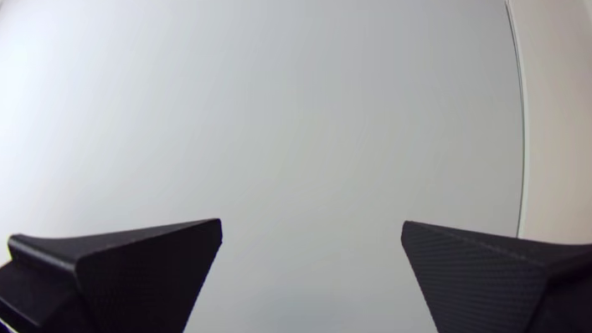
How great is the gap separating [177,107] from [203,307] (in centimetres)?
39.8

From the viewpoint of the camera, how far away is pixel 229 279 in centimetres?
50.9

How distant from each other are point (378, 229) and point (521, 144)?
414 millimetres

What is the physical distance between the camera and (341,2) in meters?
0.528

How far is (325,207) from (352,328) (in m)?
0.263

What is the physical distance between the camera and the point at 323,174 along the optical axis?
519 mm

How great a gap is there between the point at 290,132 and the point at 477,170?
15.84 inches

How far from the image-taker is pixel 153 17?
1.726ft

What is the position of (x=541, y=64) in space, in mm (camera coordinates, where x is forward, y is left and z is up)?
(526, -656, 269)

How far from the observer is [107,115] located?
51.9 cm

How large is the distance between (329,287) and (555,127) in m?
0.700

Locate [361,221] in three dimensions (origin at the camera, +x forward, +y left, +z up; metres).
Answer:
(0.517, -0.120, -0.102)

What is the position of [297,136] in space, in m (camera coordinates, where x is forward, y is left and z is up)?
(0.520, -0.003, 0.054)

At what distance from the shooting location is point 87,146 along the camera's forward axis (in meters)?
0.515

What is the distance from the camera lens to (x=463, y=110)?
0.528 meters

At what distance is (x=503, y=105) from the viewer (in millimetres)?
530

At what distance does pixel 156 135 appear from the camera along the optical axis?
51.8 centimetres

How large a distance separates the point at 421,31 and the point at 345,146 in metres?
0.311
